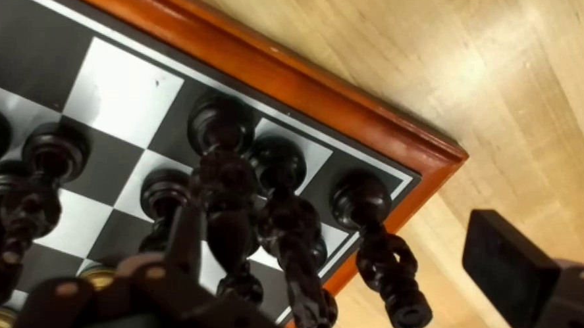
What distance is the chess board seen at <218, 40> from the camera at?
19.9 centimeters
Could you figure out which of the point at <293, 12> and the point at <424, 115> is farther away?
the point at <424, 115>
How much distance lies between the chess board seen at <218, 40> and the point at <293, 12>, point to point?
3.7 centimeters
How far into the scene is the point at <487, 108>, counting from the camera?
25.9 centimeters
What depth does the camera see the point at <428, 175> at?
25.6 centimeters
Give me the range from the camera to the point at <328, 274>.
28.2 centimeters
